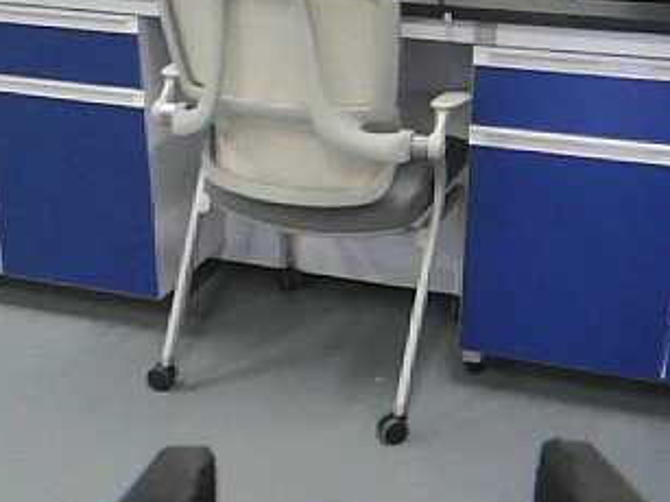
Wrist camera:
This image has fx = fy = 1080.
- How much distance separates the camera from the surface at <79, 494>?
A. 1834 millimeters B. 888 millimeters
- A
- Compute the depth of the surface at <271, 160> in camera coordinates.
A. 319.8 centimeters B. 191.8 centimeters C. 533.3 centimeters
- B
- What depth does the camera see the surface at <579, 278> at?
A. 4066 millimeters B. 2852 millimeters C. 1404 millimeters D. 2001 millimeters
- D
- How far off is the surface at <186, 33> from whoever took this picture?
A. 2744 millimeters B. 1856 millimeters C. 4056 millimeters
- B
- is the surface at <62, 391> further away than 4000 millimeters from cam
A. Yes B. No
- B
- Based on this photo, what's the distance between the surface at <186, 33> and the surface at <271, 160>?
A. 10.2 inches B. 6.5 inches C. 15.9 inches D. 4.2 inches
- A
